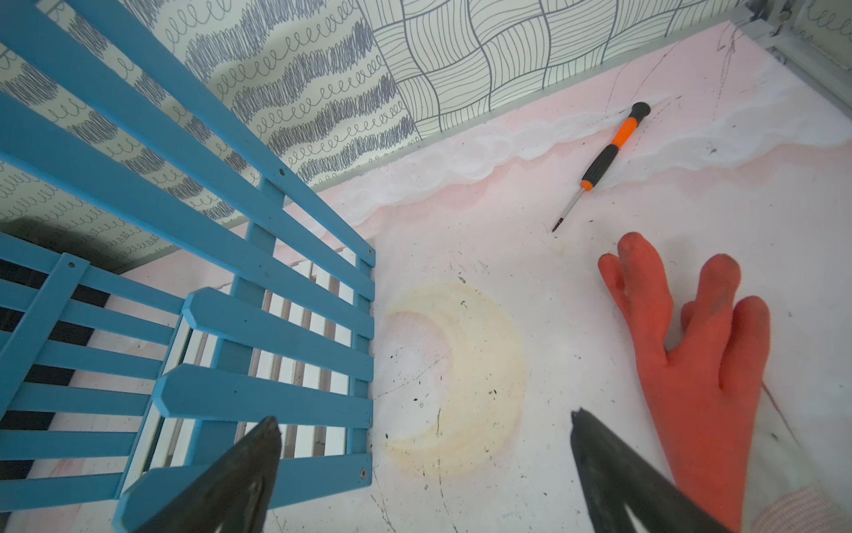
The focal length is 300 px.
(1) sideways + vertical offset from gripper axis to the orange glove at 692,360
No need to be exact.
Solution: Right by 16 centimeters and down by 4 centimeters
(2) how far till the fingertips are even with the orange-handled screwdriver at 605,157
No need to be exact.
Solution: Approx. 22 centimeters
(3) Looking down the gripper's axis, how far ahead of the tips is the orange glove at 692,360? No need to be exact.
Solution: Approx. 7 centimeters
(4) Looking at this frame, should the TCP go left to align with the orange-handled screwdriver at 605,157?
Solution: No
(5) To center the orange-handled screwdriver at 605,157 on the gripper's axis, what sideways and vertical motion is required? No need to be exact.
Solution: Right by 16 centimeters and up by 5 centimeters
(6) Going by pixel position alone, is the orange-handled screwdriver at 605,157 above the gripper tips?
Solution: Yes
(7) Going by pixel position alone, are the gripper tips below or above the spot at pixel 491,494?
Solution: Above
